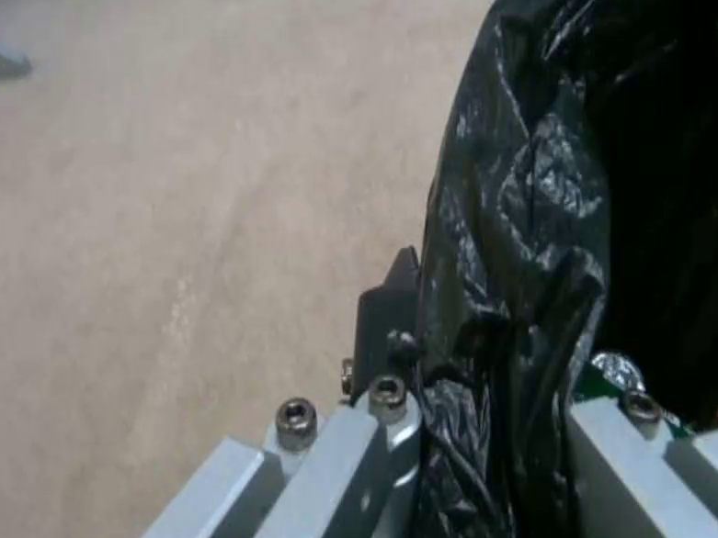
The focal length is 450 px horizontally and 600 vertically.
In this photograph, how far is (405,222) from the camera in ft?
2.044

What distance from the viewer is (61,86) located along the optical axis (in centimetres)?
108.6

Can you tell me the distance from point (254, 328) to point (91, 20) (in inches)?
42.73

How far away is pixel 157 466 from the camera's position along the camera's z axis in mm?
499

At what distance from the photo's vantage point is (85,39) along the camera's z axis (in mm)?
1208

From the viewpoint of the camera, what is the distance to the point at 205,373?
1.816 ft

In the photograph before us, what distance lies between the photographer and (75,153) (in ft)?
2.976

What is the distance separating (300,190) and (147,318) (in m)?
0.259

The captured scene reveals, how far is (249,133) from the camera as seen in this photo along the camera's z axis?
0.821 m

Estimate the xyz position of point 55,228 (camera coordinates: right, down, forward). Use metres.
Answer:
(-0.525, -0.053, 0.787)

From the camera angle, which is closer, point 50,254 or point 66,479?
point 66,479

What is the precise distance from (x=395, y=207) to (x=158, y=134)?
517 mm

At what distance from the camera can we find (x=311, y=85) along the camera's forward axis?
870 mm

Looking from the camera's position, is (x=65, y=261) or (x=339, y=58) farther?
(x=339, y=58)

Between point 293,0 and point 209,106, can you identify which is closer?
point 209,106

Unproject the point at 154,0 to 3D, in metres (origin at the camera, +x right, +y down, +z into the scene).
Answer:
(-0.563, -0.557, 1.265)

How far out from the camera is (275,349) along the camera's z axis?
55.2 centimetres

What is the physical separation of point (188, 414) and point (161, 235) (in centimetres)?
27.6

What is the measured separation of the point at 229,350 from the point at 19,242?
19.24 inches

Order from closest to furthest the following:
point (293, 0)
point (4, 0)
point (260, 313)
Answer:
point (260, 313) → point (293, 0) → point (4, 0)

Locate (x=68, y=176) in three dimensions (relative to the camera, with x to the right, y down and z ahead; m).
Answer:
(-0.551, -0.131, 0.866)

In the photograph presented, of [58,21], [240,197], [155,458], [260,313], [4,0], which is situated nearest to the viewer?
[155,458]

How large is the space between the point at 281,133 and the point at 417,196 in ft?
0.947
